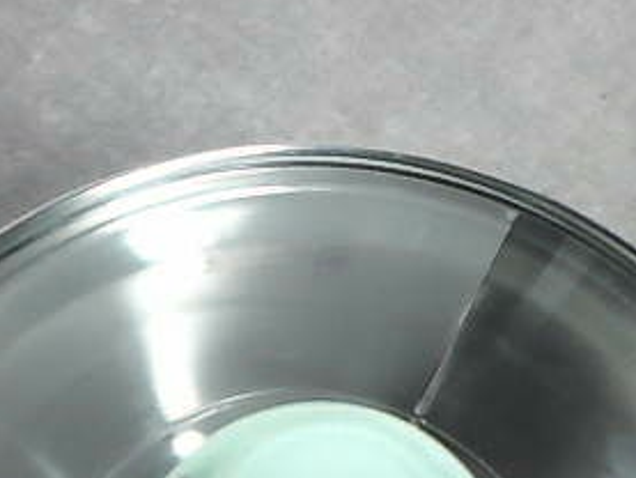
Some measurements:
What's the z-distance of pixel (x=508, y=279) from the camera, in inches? ~7.1in
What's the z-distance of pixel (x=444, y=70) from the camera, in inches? ~14.7in
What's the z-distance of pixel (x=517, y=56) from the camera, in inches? ~14.9in
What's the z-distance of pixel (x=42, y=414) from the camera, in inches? ~6.9in
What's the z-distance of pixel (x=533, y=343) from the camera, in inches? ~7.0in
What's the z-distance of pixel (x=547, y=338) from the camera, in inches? ~7.0in
